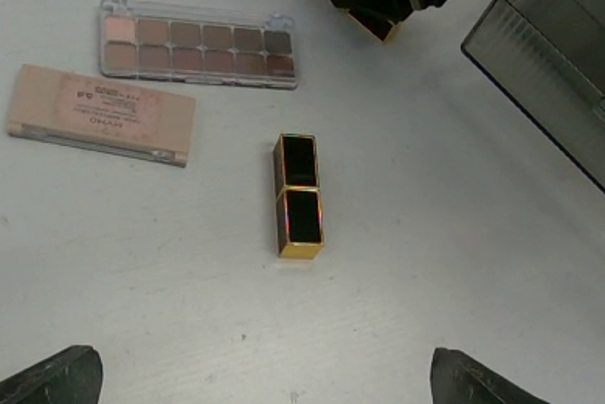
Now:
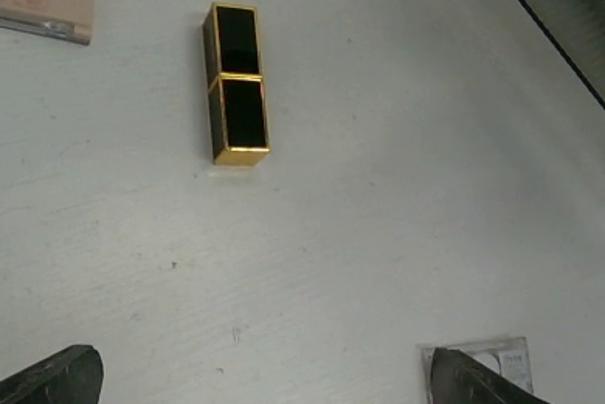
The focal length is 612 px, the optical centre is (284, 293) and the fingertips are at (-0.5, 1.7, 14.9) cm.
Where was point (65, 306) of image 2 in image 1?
[155, 366]
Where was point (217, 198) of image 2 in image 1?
[281, 284]
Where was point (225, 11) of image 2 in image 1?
[290, 140]
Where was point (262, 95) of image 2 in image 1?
[318, 202]
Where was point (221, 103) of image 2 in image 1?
[285, 208]
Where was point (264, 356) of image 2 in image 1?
out of view
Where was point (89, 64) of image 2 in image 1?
[184, 181]
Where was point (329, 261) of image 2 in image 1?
[376, 340]
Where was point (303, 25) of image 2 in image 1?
[354, 149]
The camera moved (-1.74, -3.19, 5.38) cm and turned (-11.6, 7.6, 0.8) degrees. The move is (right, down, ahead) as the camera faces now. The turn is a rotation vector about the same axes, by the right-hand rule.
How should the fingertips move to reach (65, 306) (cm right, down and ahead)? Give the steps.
In image 1: (155, 366)
Lens distortion: small
Without the rotation = (155, 366) rotated by (11.6, -7.6, -0.8) degrees = (68, 244)
Shift in y = 244 - 306 = -62 px
Pixels from centre = 244 - 293 = -49 px
Depth = (focal length · move down - pixels from centre · move ahead) / shift = (612 · (-3.19) - (-49) · 5.38) / (-62) = (-1952.28 - (-263.62)) / (-62) = -1688.66 / (-62) = 27.2 cm
Right of the camera = (x - centre x) · depth / focal length = (65 - 284) · 27.2 / 612 = -9.7 cm
Down from the camera = (y - centre y) · depth / focal length = (306 - 293) · 27.2 / 612 = 0.6 cm
Offset = (right, down, depth) - fingertips = (-9.7, 0.6, 27.2) - (-0.5, 1.7, 14.9) = (-9.2, -1.1, 12.3) cm
Would closing now pinch that exact spot? no
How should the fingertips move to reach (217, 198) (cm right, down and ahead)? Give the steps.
In image 1: (281, 284)
Lens distortion: small
Without the rotation = (281, 284) rotated by (11.6, -7.6, -0.8) degrees = (197, 158)
Shift in y = 158 - 198 = -40 px
Pixels from centre = 158 - 293 = -135 px
Depth = (focal length · move down - pixels from centre · move ahead) / shift = (612 · (-3.19) - (-135) · 5.38) / (-40) = (-1952.28 - (-726.3)) / (-40) = -1225.98 / (-40) = 30.6 cm
Right of the camera = (x - centre x) · depth / focal length = (217 - 284) · 30.6 / 612 = -3.4 cm
Down from the camera = (y - centre y) · depth / focal length = (198 - 293) · 30.6 / 612 = -4.8 cm
Offset = (right, down, depth) - fingertips = (-3.4, -4.8, 30.6) - (-0.5, 1.7, 14.9) = (-2.9, -6.5, 15.7) cm
Would closing now pinch that exact spot? no
